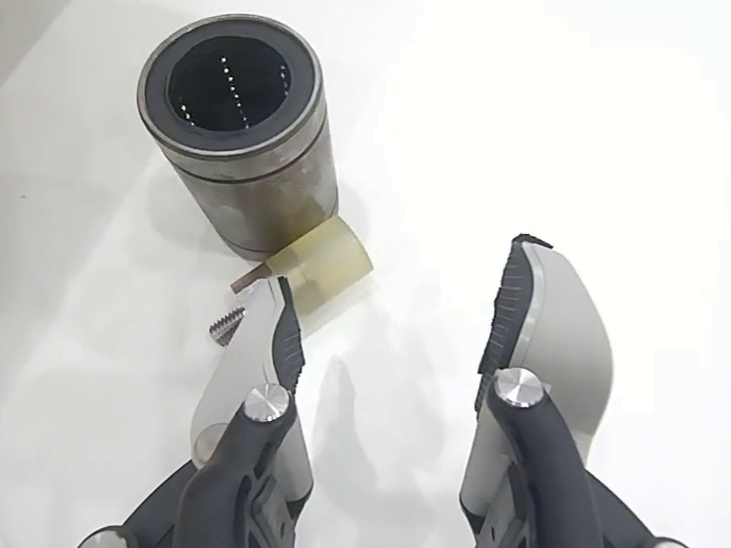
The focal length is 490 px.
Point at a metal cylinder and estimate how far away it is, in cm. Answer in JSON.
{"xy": [229, 89], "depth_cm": 15.4}
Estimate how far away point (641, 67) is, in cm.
23.5
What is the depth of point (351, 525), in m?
0.158
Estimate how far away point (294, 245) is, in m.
0.176
